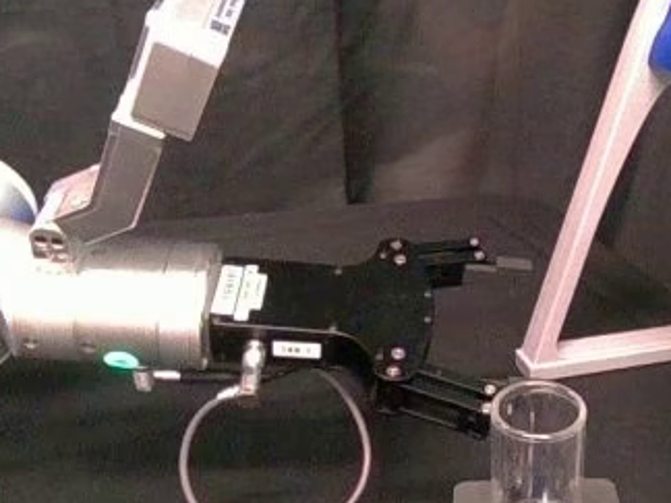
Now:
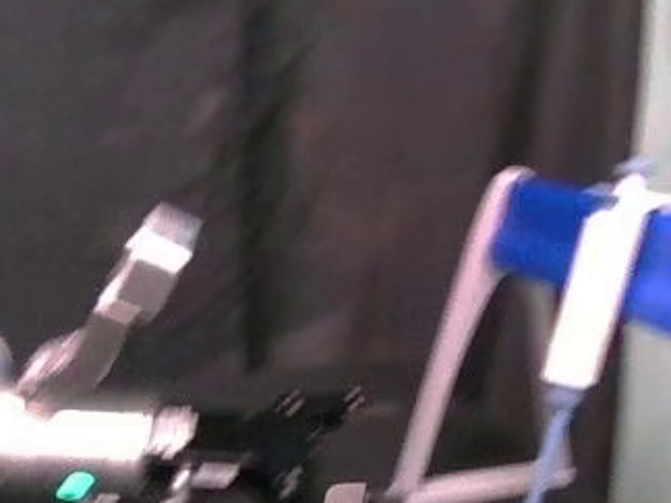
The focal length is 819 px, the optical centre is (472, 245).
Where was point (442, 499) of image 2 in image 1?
[583, 364]
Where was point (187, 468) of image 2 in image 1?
[256, 346]
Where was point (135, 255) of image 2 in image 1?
[153, 37]
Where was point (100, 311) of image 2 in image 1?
[121, 124]
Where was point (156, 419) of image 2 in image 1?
[213, 279]
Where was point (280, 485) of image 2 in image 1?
[382, 365]
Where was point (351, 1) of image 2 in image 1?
out of view
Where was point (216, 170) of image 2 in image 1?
out of view
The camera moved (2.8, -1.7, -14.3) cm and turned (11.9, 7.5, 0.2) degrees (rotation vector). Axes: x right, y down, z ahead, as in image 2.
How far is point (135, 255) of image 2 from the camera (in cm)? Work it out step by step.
Same point in image 1: (153, 37)
Lens distortion: small
With the camera's turn undone = (153, 37) rotated by (-11.9, -7.5, -0.2) degrees = (34, 206)
Disparity in x = 34 - 135 = -101 px
Pixels from centre = 34 - 472 = -438 px
Depth = (focal length * move right - pixels from centre * move ahead) / disparity = (819 * 2.8 - (-438) * (-14.3)) / (-101) = (2293.2 - 6263.4) / (-101) = -3970.2 / (-101) = 39.3 cm
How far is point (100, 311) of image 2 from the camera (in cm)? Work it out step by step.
Same point in image 1: (121, 124)
Lens distortion: small
With the camera's turn undone = (121, 124) rotated by (-11.9, -7.5, -0.2) degrees = (-11, 294)
Disparity in x = -11 - 100 = -111 px
Pixels from centre = -11 - 472 = -483 px
Depth = (focal length * move right - pixels from centre * move ahead) / disparity = (819 * 2.8 - (-483) * (-14.3)) / (-111) = (2293.2 - 6906.9) / (-111) = -4613.7 / (-111) = 41.6 cm
